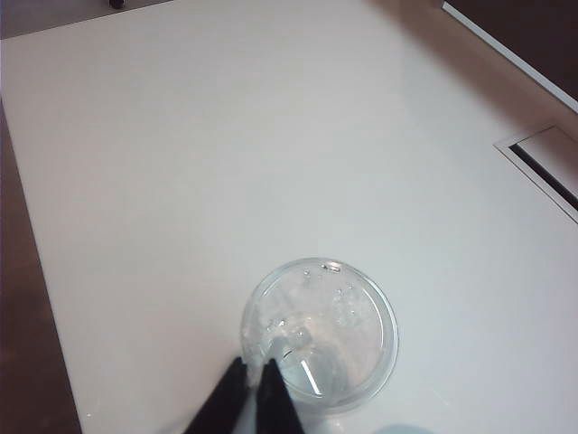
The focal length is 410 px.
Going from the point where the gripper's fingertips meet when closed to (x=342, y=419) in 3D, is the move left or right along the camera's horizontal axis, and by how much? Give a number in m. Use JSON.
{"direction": "right", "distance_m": 0.050}

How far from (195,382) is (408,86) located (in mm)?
481

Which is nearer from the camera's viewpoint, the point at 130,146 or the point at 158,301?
the point at 158,301

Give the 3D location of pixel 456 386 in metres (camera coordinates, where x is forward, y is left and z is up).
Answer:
(0.370, -0.145, -0.153)

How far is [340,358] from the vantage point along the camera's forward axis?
0.235 m

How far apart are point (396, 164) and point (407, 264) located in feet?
0.461

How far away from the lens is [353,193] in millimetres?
487

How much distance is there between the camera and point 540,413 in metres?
0.360

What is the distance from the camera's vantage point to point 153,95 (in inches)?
22.33

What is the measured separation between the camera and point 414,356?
383mm

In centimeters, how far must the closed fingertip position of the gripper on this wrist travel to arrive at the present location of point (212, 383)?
29.7

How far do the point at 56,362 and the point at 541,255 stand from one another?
1.628ft

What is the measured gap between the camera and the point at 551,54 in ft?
1.928

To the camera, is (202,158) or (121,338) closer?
(121,338)

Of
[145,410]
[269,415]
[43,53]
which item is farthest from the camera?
[43,53]

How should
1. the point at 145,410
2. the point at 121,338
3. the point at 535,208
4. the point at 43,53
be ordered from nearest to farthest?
the point at 145,410 < the point at 121,338 < the point at 535,208 < the point at 43,53

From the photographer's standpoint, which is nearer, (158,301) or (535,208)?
(158,301)

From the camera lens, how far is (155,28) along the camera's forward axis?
25.66 inches

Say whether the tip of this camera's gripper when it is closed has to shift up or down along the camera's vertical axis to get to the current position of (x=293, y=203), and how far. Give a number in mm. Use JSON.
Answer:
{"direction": "up", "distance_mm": 51}

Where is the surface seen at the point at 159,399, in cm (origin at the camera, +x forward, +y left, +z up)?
(35.5, 11.6, -15.8)

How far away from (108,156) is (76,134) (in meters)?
0.061

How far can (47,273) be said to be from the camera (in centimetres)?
41.4

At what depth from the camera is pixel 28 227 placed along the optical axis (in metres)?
0.446

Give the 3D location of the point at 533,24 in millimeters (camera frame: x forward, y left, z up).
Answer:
(592, -344, 275)

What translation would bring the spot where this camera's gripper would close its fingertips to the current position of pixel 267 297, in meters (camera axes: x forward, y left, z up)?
(0.161, 0.008, -0.014)

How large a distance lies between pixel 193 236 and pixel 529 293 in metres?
0.356

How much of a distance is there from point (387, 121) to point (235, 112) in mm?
207
